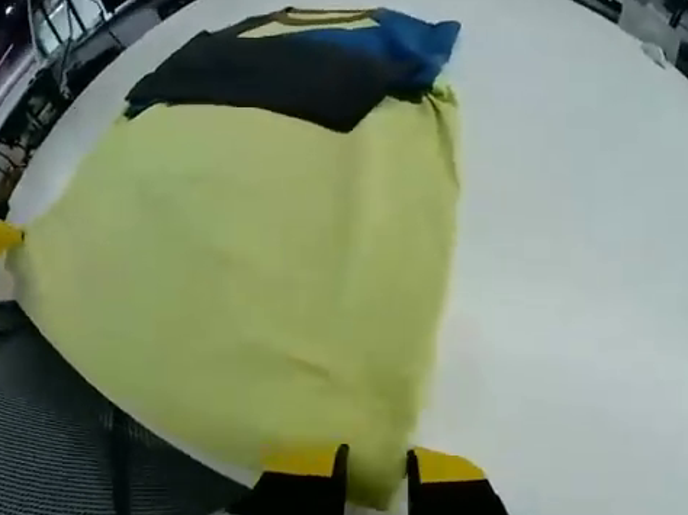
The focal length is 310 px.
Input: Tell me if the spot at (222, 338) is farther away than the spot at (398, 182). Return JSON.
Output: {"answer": false}
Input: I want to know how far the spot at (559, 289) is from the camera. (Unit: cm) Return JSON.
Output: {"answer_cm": 13}
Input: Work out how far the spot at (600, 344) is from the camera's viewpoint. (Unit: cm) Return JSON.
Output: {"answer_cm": 11}
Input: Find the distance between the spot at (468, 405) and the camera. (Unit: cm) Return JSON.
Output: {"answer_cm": 11}
